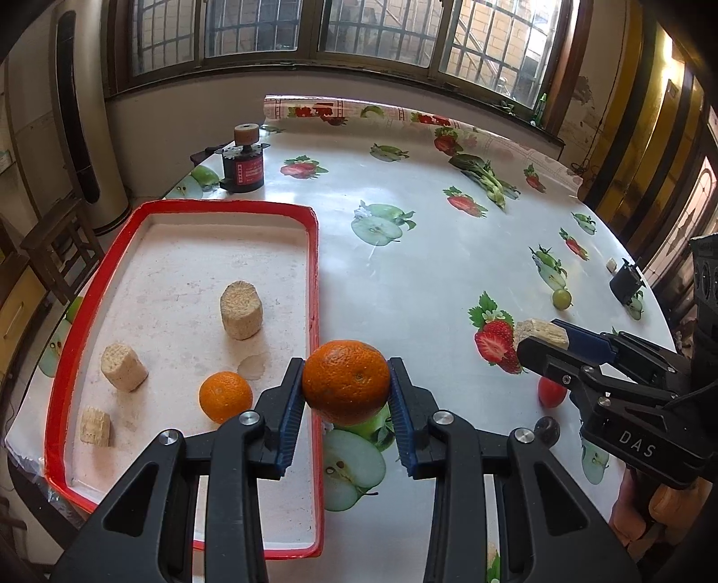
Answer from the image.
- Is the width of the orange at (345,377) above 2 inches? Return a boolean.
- False
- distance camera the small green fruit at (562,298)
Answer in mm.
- 269 millimeters.
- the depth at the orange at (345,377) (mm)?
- 98 millimeters.
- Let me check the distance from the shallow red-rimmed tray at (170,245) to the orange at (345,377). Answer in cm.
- 25.2 centimeters.
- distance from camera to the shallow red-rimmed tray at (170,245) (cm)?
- 24.8 centimeters.
